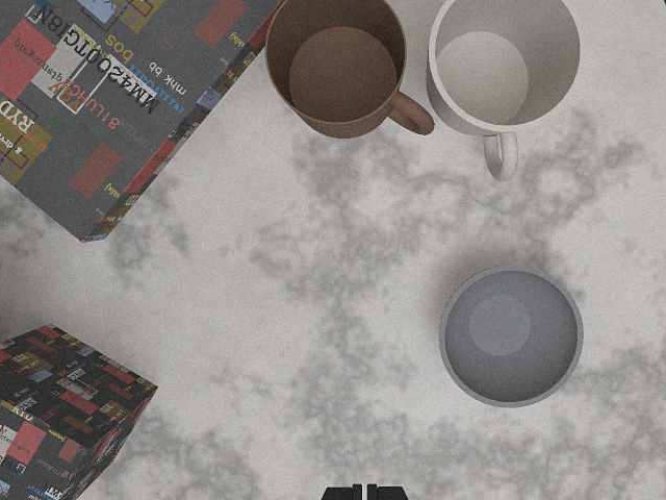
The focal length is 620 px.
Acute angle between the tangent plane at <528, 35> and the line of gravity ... 5°
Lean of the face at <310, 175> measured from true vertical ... 90°
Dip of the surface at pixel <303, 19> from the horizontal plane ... 90°
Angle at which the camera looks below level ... 84°
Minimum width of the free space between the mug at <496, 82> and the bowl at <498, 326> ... 56 millimetres
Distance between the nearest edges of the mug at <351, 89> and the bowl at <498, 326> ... 98 millimetres
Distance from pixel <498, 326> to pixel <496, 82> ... 177 millimetres
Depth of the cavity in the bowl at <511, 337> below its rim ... 38 millimetres
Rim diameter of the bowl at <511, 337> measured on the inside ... 91 millimetres
